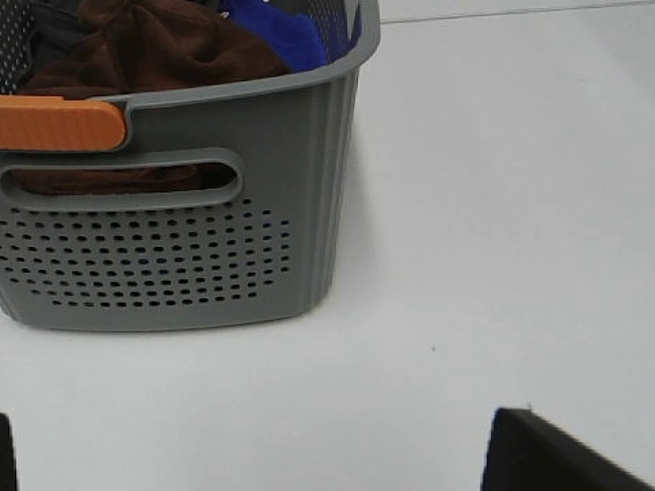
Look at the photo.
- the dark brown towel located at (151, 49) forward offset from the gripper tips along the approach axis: 35.2 cm
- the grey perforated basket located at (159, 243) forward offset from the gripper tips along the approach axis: 25.4 cm
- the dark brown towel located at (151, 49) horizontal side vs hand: left
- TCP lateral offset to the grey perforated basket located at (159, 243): left: 4.7 cm
